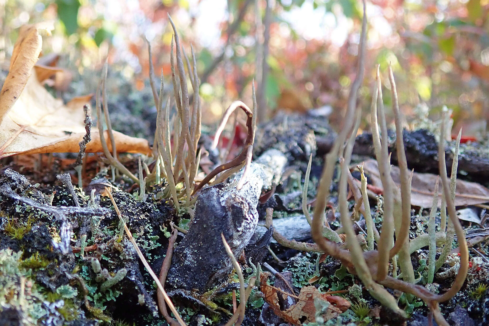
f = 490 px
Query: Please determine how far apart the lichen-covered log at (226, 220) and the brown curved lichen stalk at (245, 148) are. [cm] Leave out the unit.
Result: 2.4
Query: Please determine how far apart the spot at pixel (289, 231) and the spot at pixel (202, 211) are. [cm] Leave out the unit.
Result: 4.0
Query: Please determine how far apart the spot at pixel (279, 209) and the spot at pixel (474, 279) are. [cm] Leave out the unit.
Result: 7.2
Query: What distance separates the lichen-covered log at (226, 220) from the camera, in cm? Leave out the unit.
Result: 13.8
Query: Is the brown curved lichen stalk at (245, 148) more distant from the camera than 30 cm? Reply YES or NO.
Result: NO.
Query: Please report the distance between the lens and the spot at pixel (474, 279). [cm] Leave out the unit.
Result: 14.3
